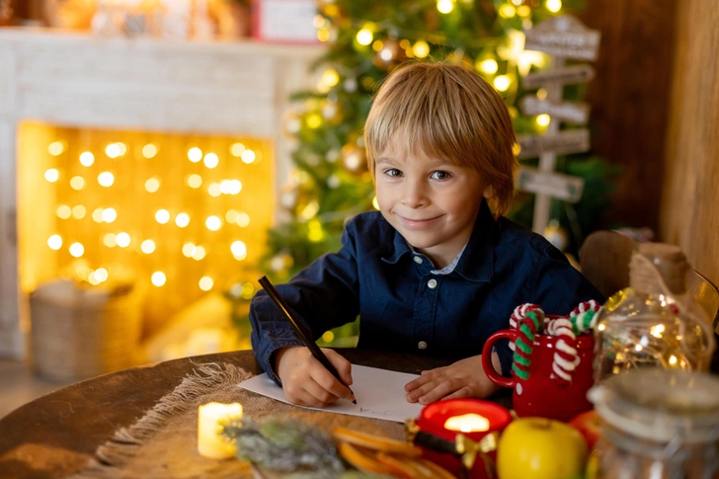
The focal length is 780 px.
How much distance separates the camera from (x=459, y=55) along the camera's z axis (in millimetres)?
2217

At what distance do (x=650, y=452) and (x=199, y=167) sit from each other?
2917mm

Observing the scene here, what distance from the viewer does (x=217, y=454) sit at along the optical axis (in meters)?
0.77

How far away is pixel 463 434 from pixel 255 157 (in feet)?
8.49

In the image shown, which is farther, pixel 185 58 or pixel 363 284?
pixel 185 58

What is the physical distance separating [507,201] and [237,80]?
69.0 inches

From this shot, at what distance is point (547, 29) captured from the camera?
2.07 metres

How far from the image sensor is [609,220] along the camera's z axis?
281cm

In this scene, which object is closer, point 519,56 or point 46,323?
point 519,56

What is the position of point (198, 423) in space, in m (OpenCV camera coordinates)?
(-0.18, 0.20, 0.86)

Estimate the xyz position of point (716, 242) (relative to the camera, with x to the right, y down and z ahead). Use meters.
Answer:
(0.59, 0.00, 1.29)

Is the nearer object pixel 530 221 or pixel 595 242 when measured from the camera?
pixel 595 242

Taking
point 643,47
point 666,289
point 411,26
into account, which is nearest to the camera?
point 666,289

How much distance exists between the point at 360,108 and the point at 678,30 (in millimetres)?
1055

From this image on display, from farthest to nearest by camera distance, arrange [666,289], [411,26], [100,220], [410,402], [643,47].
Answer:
[100,220] → [643,47] → [411,26] → [410,402] → [666,289]

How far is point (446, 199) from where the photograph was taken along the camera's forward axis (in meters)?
1.12

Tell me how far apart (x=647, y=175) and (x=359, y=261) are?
1887 millimetres

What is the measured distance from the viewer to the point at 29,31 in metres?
3.01

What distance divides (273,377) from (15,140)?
8.05 ft

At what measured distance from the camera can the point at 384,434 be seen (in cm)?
79

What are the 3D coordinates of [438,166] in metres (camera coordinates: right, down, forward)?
(0.11, -0.10, 1.12)

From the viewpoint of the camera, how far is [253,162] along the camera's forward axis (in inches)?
128

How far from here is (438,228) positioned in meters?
1.15
